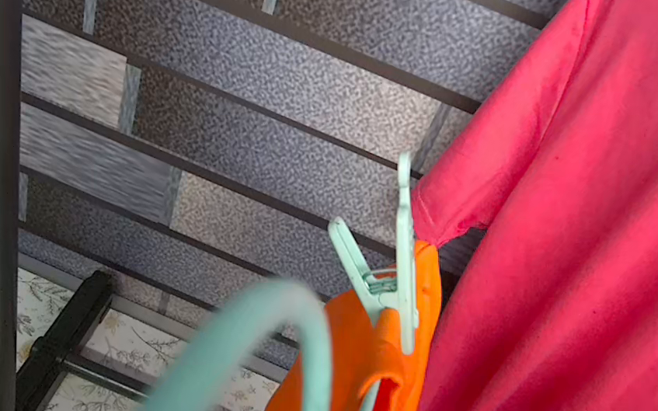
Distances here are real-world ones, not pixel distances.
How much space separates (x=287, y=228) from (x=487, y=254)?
22.8 cm

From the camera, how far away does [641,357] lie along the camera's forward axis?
36.7cm

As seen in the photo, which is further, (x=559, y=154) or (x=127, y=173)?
(x=127, y=173)

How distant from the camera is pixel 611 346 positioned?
38.8cm

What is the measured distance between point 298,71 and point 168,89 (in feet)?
0.456

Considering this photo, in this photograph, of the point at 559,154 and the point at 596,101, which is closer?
the point at 596,101

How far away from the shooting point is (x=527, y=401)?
44.6cm

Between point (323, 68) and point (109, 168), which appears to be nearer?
point (323, 68)

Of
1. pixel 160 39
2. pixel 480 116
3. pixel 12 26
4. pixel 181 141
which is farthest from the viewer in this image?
pixel 181 141

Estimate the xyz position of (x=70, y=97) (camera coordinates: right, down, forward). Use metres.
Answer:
(-0.283, -0.110, 0.545)

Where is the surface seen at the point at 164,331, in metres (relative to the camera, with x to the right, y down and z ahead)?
(-0.207, 0.146, 0.645)

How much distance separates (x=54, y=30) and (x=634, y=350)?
0.564m

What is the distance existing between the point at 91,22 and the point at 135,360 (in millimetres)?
353

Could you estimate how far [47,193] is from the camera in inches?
24.27

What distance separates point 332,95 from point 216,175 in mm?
158

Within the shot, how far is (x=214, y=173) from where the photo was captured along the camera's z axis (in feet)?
1.858

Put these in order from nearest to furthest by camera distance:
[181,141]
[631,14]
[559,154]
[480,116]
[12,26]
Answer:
[12,26] < [631,14] < [559,154] < [480,116] < [181,141]

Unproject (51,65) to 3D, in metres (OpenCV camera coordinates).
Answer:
(-0.296, -0.139, 0.529)

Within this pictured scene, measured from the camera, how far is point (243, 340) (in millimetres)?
62

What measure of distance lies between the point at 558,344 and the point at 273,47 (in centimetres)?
33.5

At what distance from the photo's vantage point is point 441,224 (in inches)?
18.77

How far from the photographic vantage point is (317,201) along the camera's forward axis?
565 millimetres

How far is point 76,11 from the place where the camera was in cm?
49.5
